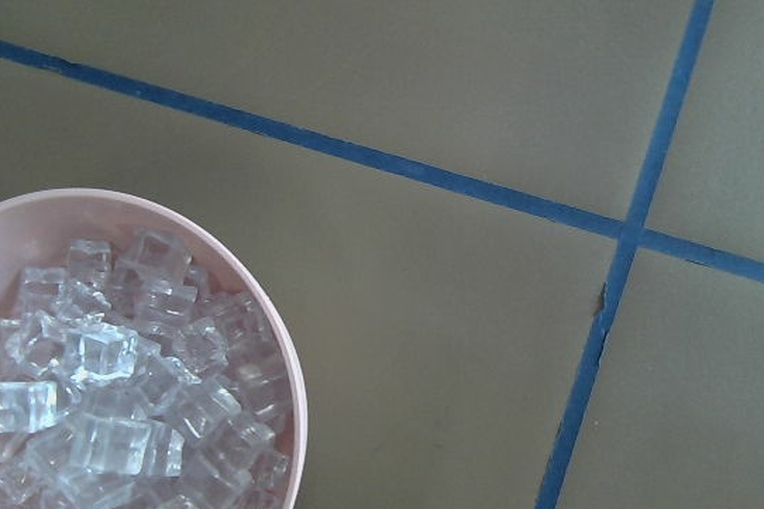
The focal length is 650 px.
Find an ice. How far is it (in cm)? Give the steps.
Pixel: (9, 406)
Endpoints: (15, 382), (16, 431)
Apparent size = √((16 − 15)² + (431 − 382)²) = 49 px
Actual size ≈ 2.3 cm
Distance from the camera = focal length × actual size ÷ apparent size = 650 × 2.3 ÷ 49 = 30.5 cm
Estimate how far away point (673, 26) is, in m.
0.353
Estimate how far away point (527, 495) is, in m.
0.345
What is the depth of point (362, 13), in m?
0.371
